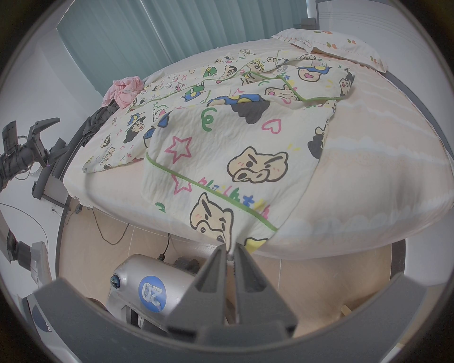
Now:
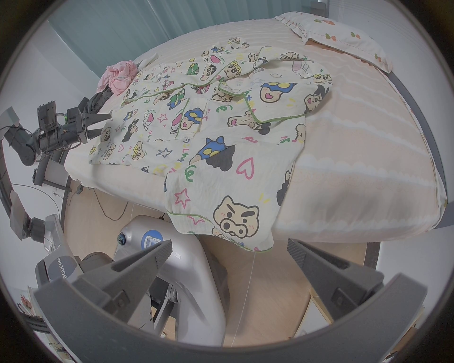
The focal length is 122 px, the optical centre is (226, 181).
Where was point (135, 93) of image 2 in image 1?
[142, 101]
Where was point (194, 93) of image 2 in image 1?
[215, 85]
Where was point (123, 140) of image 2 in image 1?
[124, 141]
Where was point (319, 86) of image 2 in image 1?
[348, 72]
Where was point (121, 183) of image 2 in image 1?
[117, 190]
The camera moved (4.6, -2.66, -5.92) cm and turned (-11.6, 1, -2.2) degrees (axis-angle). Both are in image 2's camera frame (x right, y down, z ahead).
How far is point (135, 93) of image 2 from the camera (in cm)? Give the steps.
Match in image 1: (142, 101)
Lens distortion: too large to triangulate
Estimated depth ≈ 28.6 cm
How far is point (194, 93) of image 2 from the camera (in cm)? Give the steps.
Match in image 1: (215, 85)
Lens distortion: too large to triangulate
Estimated depth ≈ 19.9 cm
